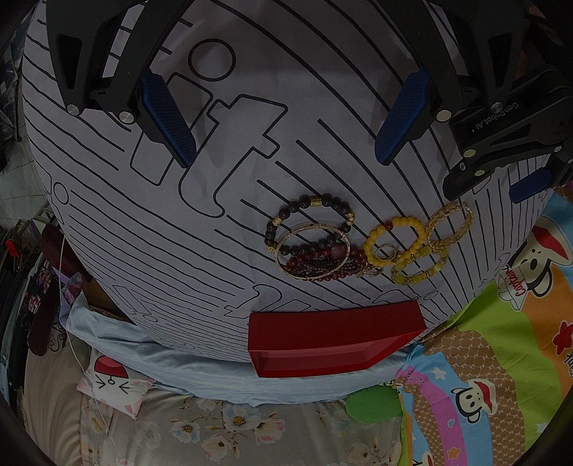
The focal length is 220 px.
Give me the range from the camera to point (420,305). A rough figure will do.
296 mm
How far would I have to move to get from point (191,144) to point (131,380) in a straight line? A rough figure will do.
1241 mm
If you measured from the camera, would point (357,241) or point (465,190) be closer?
point (465,190)
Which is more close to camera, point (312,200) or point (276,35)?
point (276,35)
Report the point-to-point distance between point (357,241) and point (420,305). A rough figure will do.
225 mm
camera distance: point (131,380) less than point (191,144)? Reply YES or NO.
NO
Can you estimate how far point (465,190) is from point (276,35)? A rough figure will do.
145 mm
